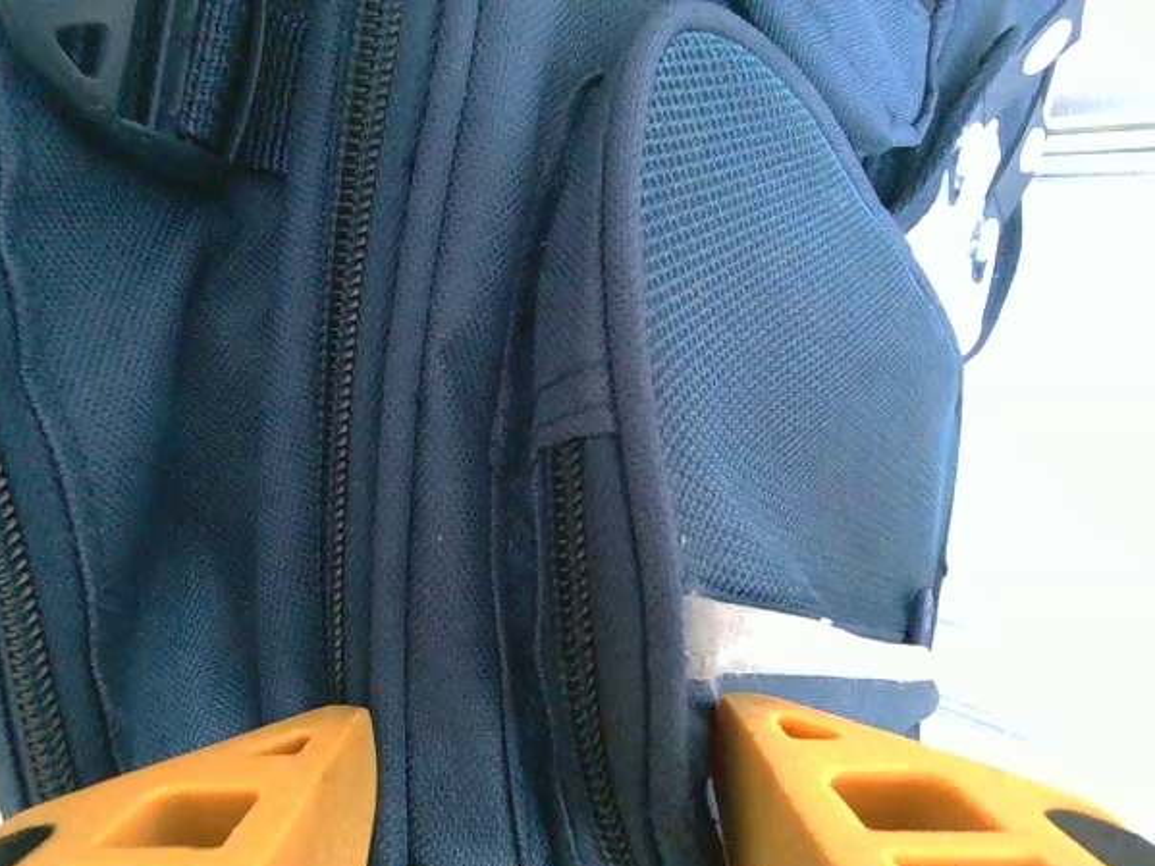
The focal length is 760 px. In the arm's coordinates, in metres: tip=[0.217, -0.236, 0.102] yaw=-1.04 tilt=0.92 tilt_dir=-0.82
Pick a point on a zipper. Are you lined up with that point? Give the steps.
Zipper: pixel (43, 747)
Going straight down, the gripper lands at: (546, 743)
Offset right in the image ≈ -0.041 m
Offset up in the image ≈ 0.001 m
Image right, in the arm's axes = (cos(yaw), sin(yaw)) = (cos(-1.04), sin(-1.04)) = (0.506, -0.862)
Image up, in the arm's axes = (-sin(yaw), cos(yaw)) = (0.862, 0.506)
Move = offset right × image right + offset up × image up = -0.041 × (0.506, -0.862) + 0.001 × (0.862, 0.506) = (-0.020, 0.036) m
Goal = tip + move = (0.217, -0.236) + (-0.020, 0.036) = (0.197, -0.200) m
Distance to move = √((-0.020)² + 0.036²) = 0.041 m
Lined up (within 0.02 m)? 0.041 ≥ 0.02, so no
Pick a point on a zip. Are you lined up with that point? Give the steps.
Zip: pixel (373, 76)
Going straight down, the gripper lands at: (546, 743)
Offset right in the image ≈ -0.007 m
Offset up in the image ≈ 0.076 m
Image right, in the arm's axes = (cos(yaw), sin(yaw)) = (cos(-1.04), sin(-1.04)) = (0.506, -0.862)
Image up, in the arm's axes = (-sin(yaw), cos(yaw)) = (0.862, 0.506)
Move = offset right × image right + offset up × image up = -0.007 × (0.506, -0.862) + 0.076 × (0.862, 0.506) = (0.062, 0.044) m
Goal = tip + move = (0.217, -0.236) + (0.062, 0.044) = (0.279, -0.192) m
Distance to move = √(0.062² + 0.044²) = 0.076 m
Lined up (within 0.02 m)? 0.076 ≥ 0.02, so no
